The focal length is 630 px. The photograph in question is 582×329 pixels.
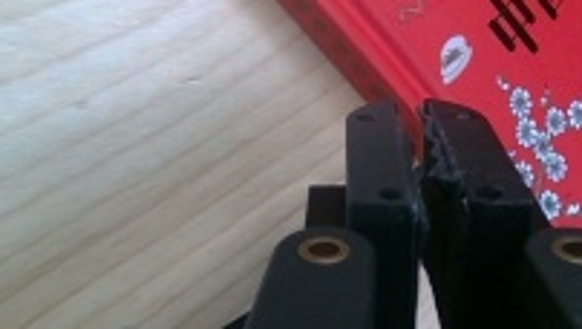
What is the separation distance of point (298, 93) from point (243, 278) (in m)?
0.04

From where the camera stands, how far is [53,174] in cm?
10.7

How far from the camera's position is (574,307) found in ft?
0.20

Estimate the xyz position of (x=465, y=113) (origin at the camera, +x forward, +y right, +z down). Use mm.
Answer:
(97, 28, -8)

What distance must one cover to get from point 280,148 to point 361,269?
0.202 feet

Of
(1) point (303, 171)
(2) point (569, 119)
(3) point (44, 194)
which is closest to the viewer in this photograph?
(3) point (44, 194)

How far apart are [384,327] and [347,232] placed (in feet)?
0.05

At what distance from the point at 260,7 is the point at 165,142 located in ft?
0.12

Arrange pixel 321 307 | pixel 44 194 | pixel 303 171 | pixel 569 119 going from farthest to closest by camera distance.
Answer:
1. pixel 569 119
2. pixel 303 171
3. pixel 44 194
4. pixel 321 307

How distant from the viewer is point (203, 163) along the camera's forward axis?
118mm

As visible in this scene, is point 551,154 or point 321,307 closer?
point 321,307

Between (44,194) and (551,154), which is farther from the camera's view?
(551,154)

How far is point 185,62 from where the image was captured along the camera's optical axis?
12.0 centimetres

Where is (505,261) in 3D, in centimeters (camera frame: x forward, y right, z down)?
(7.3, 2.6, 1.2)

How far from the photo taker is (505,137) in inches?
5.42

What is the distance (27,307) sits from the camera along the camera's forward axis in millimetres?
102

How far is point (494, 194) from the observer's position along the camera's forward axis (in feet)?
0.24

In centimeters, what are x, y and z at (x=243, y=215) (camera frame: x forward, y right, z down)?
(12.0, -0.9, 0.9)

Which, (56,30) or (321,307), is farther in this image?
(56,30)

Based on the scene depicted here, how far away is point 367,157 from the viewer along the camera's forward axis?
3.25 inches

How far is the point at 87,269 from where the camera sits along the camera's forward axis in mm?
107
